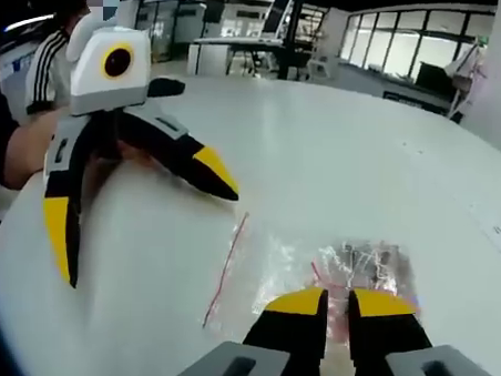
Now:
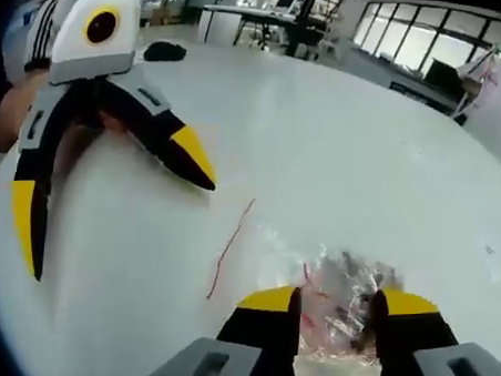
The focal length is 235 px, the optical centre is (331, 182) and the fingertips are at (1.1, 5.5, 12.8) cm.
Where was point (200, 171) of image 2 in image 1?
[224, 184]
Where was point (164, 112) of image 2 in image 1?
[183, 136]
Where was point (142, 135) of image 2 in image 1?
[164, 159]
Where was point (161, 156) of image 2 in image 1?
[184, 176]
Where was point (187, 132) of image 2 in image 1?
[208, 152]
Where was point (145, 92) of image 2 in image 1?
[163, 120]
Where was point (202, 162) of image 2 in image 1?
[225, 177]
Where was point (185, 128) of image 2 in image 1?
[205, 148]
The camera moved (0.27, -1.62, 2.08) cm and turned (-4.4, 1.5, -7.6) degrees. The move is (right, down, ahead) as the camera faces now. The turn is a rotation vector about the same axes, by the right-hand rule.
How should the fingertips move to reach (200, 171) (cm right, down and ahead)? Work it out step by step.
Match in image 1: (224, 184)
Lens distortion: noticeable, but triangulation still works here
Corrected for the turn = (224, 184) rotated by (4.4, -1.5, 7.6) degrees = (218, 151)
Shift in y = 151 - 171 = -20 px
Pixels from centre = 151 - 182 = -31 px
Depth = (focal length * move down - pixels from centre * move ahead) / shift = (235 * (-1.62) - (-31) * 2.08) / (-20) = (-380.7 - (-64.48)) / (-20) = -316.22 / (-20) = 15.8 cm
Right of the camera ≈ -10.0 cm
Down from the camera ≈ -0.8 cm
From the fingertips = (right, down, depth) - fingertips = (-10.0, -0.8, 15.8) - (1.1, 5.5, 12.8) = (-11.1, -6.3, 3.0) cm
Would closing now pinch that exact spot? no
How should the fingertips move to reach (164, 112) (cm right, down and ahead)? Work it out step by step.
Match in image 1: (183, 136)
Lens distortion: too large to triangulate
Depth ≈ 14.2 cm
Right of the camera ≈ -13.0 cm
Down from the camera ≈ -5.4 cm
From the fingertips = (right, down, depth) - fingertips = (-13.0, -5.4, 14.2) - (1.1, 5.5, 12.8) = (-14.1, -10.9, 1.4) cm
Would closing now pinch that exact spot? no
